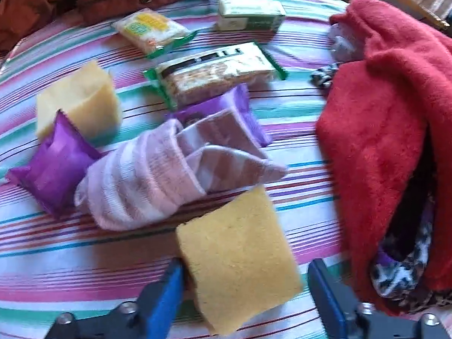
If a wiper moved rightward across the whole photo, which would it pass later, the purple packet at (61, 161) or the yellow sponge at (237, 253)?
The yellow sponge.
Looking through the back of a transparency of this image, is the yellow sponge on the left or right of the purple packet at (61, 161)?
Left.
